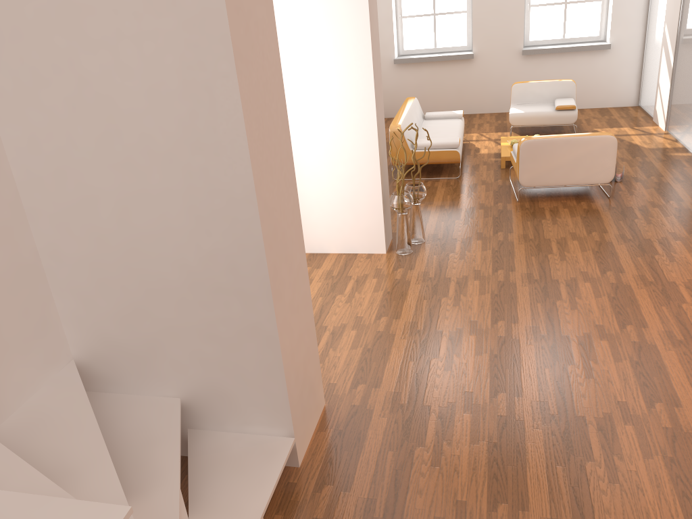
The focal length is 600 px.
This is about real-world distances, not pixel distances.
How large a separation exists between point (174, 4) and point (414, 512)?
7.51ft

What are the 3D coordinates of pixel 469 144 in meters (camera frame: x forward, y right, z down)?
(8.49, 1.75, -1.63)

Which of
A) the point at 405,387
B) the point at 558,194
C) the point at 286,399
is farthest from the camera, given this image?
the point at 558,194

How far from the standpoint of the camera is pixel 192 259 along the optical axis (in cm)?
260

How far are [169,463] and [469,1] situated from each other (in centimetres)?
945

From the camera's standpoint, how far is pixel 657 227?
5.25m

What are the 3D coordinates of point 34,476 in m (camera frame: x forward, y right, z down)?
(1.99, -1.03, 0.72)

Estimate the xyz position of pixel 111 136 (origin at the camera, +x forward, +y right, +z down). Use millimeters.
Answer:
(2432, -950, -498)

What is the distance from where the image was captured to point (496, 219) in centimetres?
577

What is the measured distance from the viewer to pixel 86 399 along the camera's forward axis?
106 inches

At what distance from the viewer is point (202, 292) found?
2.66m

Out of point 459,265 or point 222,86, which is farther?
point 459,265

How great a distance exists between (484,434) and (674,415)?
976 millimetres

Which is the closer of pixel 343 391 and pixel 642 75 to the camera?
pixel 343 391

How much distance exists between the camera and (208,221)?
2.50m

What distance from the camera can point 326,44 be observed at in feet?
15.2

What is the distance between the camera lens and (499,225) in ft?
18.4

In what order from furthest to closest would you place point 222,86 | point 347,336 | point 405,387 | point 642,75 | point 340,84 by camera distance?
point 642,75
point 340,84
point 347,336
point 405,387
point 222,86

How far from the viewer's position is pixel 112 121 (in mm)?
2405

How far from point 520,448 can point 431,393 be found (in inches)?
24.2

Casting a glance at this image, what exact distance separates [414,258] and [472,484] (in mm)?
2571

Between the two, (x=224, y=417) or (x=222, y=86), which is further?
(x=224, y=417)

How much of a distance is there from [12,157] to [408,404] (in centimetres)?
231
